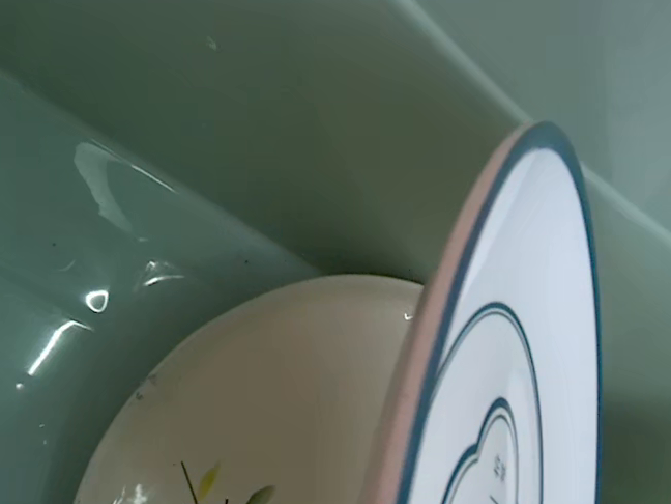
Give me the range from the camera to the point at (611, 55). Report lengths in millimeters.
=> approx. 158 millimeters
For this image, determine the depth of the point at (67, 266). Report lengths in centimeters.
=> approx. 24.9 centimeters
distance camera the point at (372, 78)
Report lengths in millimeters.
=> approx. 189 millimeters
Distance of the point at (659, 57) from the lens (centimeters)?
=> approx. 15.5 centimeters
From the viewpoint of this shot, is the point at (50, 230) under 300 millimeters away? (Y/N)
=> Y
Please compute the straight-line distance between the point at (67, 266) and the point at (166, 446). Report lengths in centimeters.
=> approx. 7.0 centimeters
